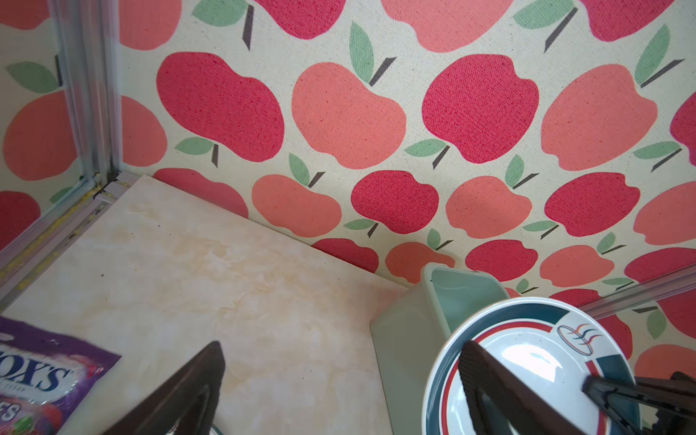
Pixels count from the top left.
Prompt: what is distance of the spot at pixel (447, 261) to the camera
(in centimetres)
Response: approx. 61.5 cm

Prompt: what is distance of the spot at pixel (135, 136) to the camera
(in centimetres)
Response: approx. 40.6 cm

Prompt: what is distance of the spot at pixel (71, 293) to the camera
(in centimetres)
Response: approx. 30.5 cm

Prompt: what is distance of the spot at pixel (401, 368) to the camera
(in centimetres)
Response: approx. 39.9 cm

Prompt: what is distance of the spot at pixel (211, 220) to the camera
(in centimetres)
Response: approx. 46.2 cm

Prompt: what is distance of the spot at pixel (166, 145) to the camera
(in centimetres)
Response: approx. 41.5 cm

